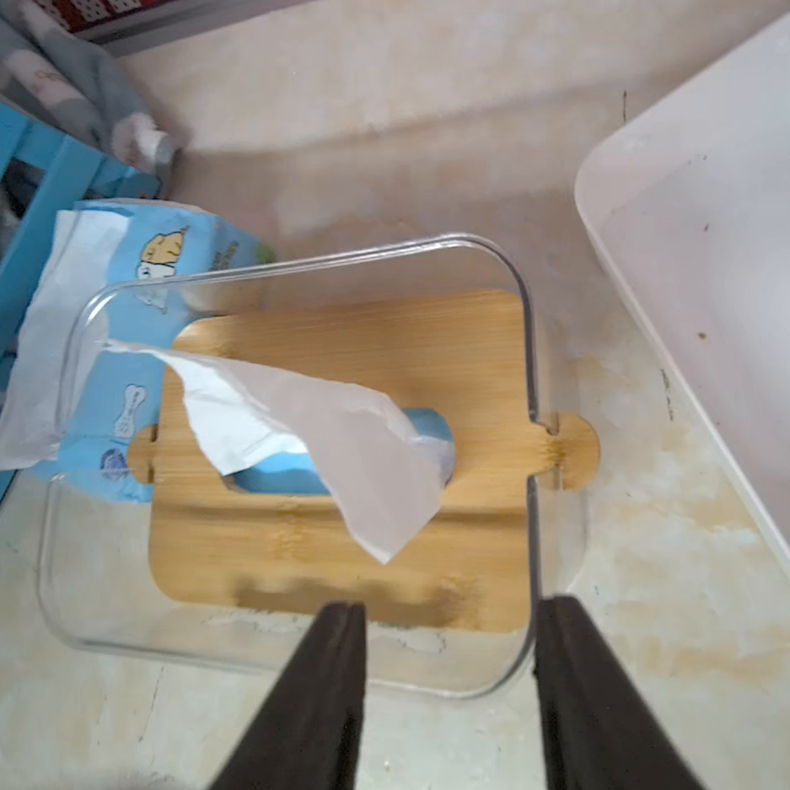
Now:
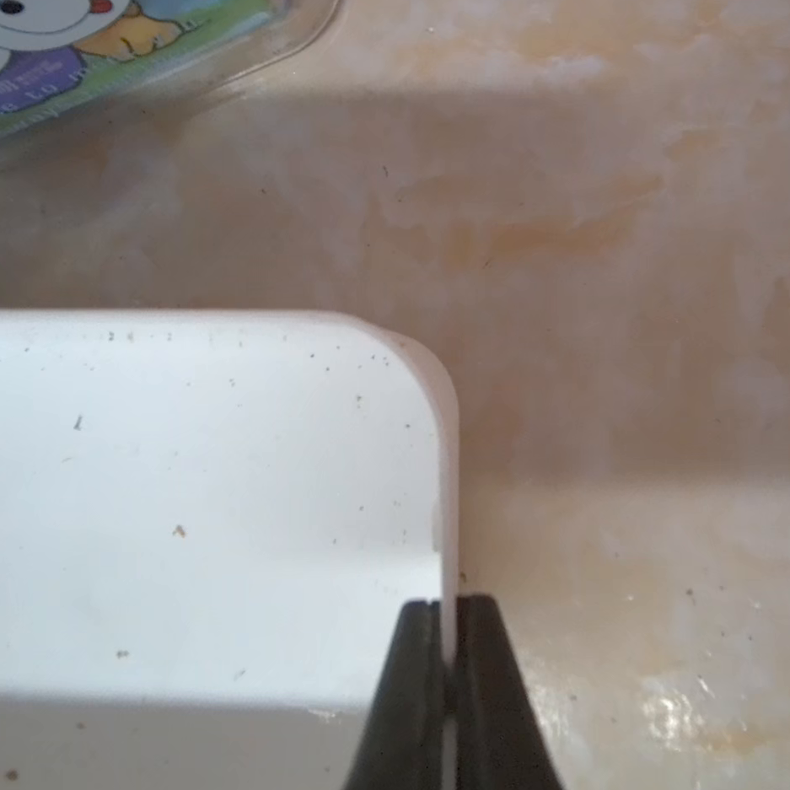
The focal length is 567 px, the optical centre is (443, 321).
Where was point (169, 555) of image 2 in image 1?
out of view
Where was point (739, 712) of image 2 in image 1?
out of view
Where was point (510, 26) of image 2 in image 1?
[695, 499]
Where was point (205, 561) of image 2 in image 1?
out of view
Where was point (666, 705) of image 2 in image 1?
out of view
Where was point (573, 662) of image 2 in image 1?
out of view
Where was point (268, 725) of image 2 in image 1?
out of view
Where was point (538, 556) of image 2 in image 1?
out of view
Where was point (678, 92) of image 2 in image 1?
out of view
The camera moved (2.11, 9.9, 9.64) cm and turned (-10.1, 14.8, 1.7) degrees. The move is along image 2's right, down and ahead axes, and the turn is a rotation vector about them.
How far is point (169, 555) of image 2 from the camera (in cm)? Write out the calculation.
Same point in image 1: out of view, so can't triangulate
Depth by eye ≈ 14.2 cm
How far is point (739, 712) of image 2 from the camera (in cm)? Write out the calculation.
Same point in image 1: out of view, so can't triangulate
Depth by eye ≈ 14.7 cm
